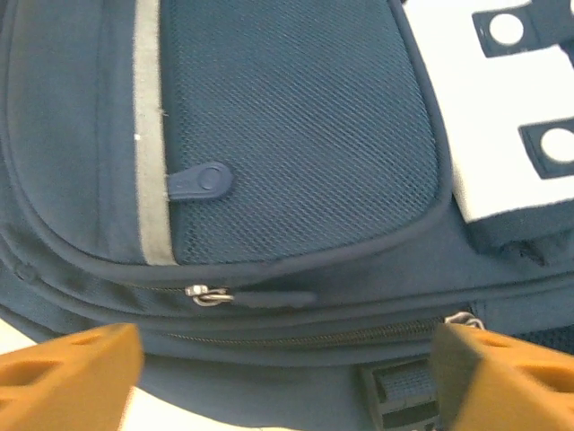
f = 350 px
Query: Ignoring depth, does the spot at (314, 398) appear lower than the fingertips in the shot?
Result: yes
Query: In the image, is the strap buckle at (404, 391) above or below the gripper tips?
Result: below
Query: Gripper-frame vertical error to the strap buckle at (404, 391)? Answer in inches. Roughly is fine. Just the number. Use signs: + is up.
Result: -2
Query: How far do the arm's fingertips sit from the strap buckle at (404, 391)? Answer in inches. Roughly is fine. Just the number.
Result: 3
